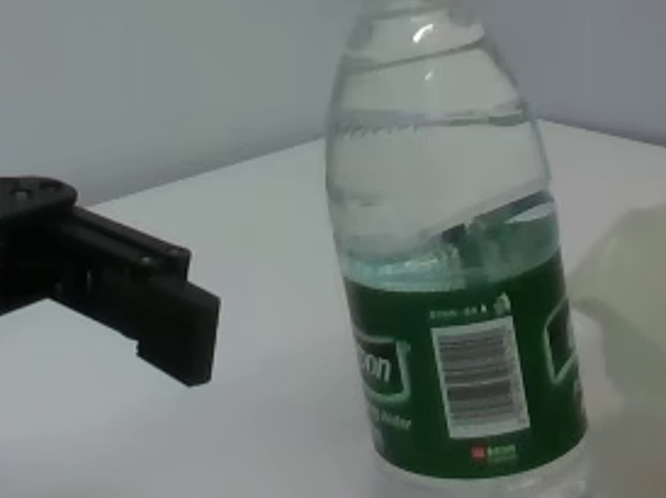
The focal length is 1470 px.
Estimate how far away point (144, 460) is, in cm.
50.6
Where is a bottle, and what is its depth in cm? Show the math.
Location: (436, 161)
Edge pixels: (339, 254), (555, 220)
Size in pixels = sqrt((555 - 339)**2 + (254 - 220)**2) = 219 px
Physical size ~ 5.7 cm
Depth = focal length * physical size / size in pixels = 1470 * 5.7 / 219 = 38.3 cm
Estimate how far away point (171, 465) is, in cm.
50.0
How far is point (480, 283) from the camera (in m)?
0.381
